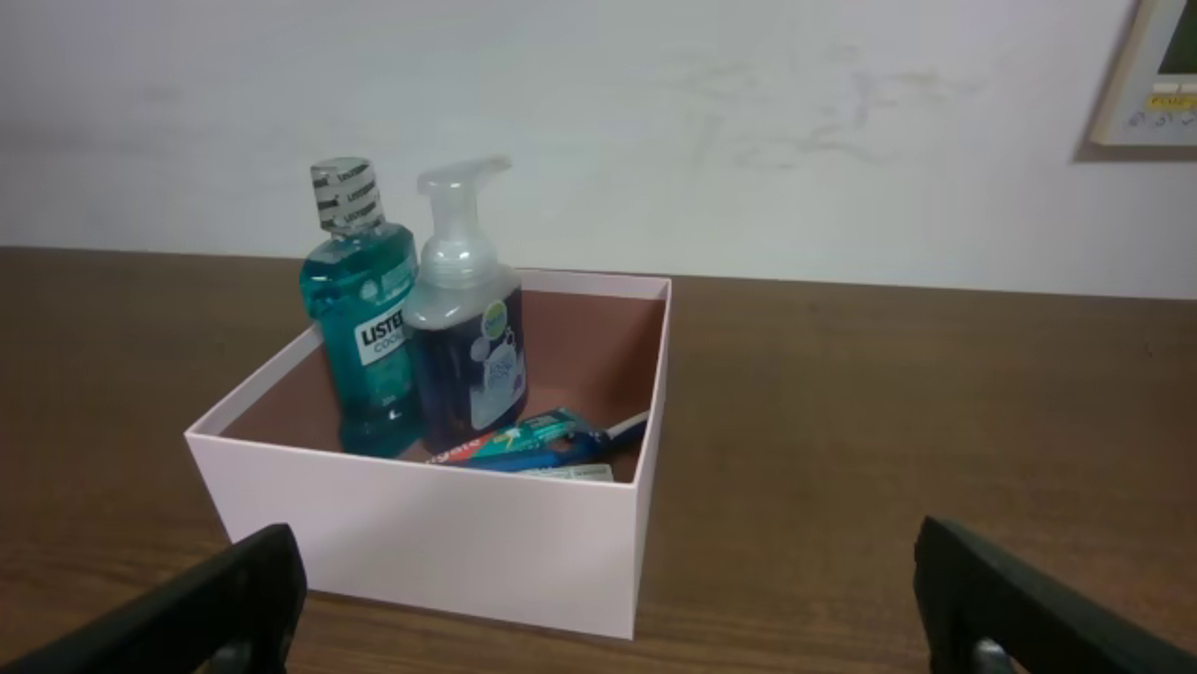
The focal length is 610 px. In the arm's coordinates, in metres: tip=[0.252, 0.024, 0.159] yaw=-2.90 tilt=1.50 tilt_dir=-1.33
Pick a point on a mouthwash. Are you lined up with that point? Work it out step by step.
Mouthwash: pixel (367, 321)
Spot straight below the gripper: below the picture
Gap right in the picture ~ -0.123 m
Gap up in the picture ~ 0.226 m
Picture right, in the arm's axes = (cos(yaw), sin(yaw)) = (cos(-2.90), sin(-2.90)) = (-0.971, -0.239)
Picture up, in the arm's axes = (-sin(yaw), cos(yaw)) = (0.239, -0.971)
Move = gap right * picture right + gap up * picture up = -0.123 * (-0.971, -0.239) + 0.226 * (0.239, -0.971) = (0.173, -0.190) m
Target = tip + move = (0.252, 0.024) + (0.173, -0.190) = (0.425, -0.166) m
Length of the move = sqrt(0.173**2 + (-0.190)**2) = 0.257 m
Lined up (within 0.02 m)? 0.257 >= 0.02, so no
